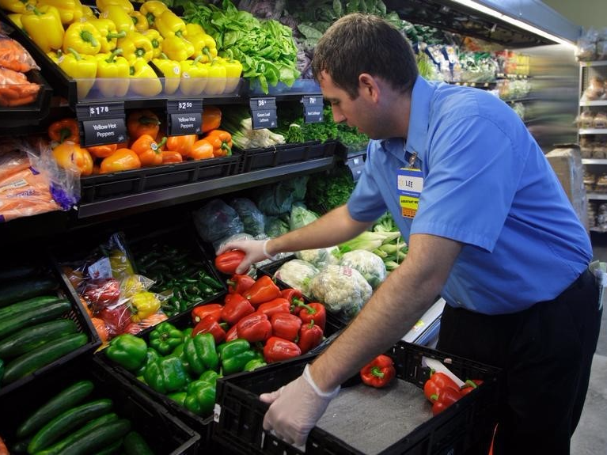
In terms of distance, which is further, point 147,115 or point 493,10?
point 493,10

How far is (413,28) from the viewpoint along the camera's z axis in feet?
15.3

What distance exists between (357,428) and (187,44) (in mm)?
1834

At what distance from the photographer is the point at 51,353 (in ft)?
6.18

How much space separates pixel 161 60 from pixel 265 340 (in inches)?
51.4

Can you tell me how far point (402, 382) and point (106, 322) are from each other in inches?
51.9

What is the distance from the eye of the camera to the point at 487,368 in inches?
68.5

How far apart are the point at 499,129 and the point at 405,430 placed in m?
0.99

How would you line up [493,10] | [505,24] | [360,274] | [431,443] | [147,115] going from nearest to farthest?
[431,443], [147,115], [360,274], [493,10], [505,24]

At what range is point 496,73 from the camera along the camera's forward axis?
6.60 meters

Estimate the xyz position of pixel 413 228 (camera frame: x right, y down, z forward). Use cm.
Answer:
(28, 0, 136)

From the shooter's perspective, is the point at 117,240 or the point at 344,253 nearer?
the point at 117,240

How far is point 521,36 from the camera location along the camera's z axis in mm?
7137

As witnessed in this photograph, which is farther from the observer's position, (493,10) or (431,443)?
(493,10)

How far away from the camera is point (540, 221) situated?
1.64 metres

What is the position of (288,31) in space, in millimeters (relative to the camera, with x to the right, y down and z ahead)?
(-87, -1134, 3096)

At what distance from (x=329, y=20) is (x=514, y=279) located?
2.65 m

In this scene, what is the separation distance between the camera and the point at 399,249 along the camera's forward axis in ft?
12.5

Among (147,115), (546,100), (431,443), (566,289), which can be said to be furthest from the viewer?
(546,100)

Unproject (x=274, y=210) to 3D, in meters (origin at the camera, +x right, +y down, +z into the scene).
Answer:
(-0.20, -0.11, 3.58)

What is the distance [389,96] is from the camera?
1589mm

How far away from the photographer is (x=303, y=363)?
1.86 m

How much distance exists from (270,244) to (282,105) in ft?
4.59
